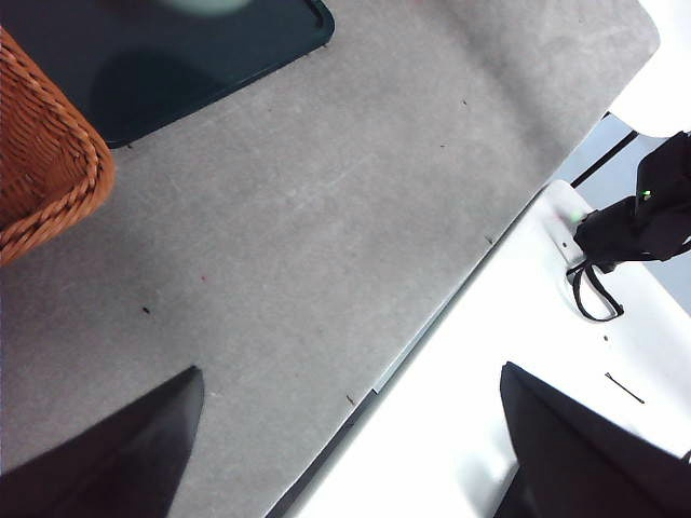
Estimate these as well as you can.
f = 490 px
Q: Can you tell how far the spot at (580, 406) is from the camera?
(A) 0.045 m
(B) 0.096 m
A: (B) 0.096 m
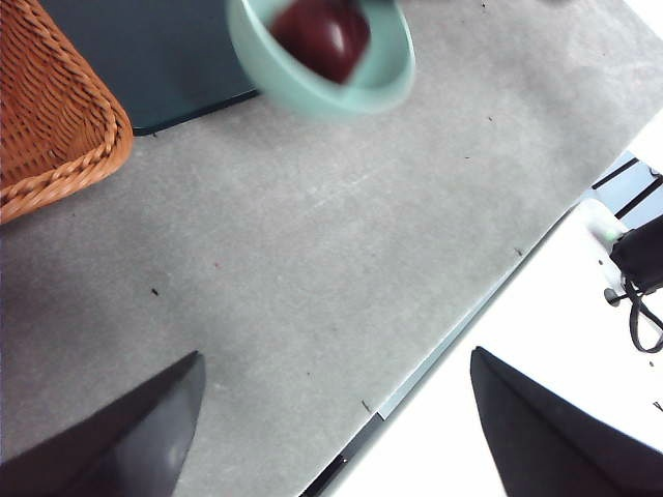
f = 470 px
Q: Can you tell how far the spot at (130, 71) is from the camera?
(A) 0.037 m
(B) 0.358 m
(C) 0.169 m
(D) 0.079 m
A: (B) 0.358 m
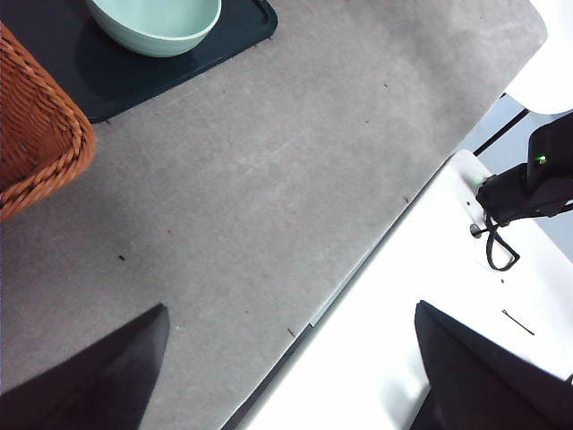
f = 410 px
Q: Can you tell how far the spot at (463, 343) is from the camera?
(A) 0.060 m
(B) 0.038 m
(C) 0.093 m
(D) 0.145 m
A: (C) 0.093 m
